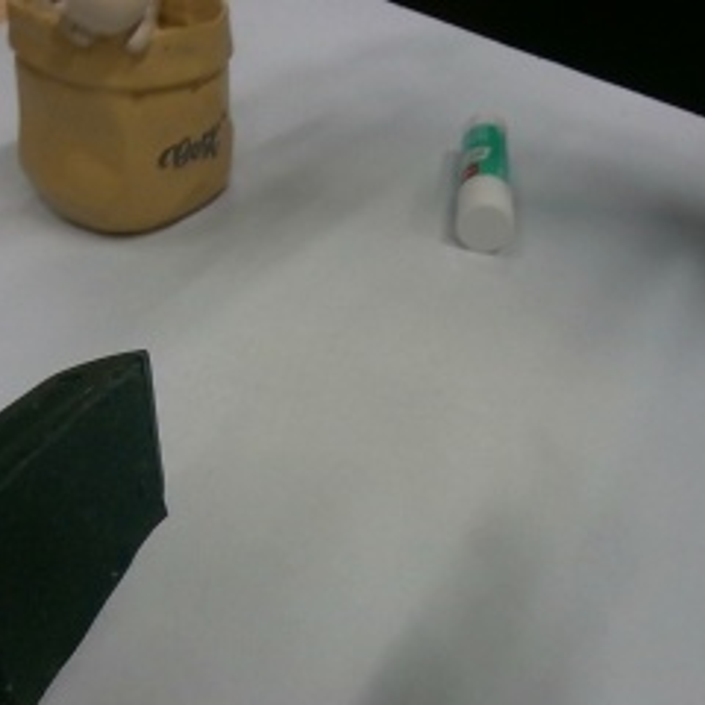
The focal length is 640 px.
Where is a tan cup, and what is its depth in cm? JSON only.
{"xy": [124, 113], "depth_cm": 22.4}
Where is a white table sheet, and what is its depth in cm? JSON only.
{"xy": [474, 433], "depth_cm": 21.8}
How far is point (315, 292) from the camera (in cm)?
25.5
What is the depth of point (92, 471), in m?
0.073
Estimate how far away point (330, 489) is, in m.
0.192
